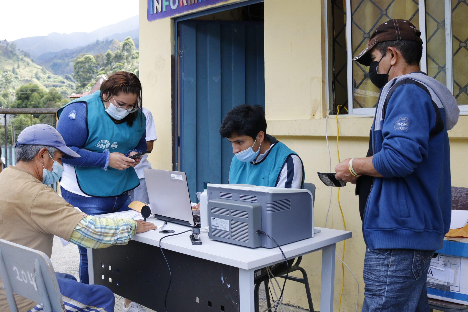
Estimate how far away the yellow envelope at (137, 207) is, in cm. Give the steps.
Endpoints: (128, 205), (141, 211)
Actual size: about 9.3 cm
Size in the image = sqrt((141 - 128)^2 + (211 - 205)^2) = 14 px
Focal length: about 420 px
Depth = focal length * actual size / size in the image = 420 * 9.3 / 14 = 279.0 cm
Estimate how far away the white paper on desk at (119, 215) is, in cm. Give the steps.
Endpoints: (95, 215), (143, 219)
Actual size: about 30.4 cm
Size in the image = sqrt((143 - 95)^2 + (219 - 215)^2) = 48 px
Depth = focal length * actual size / size in the image = 420 * 30.4 / 48 = 266.0 cm
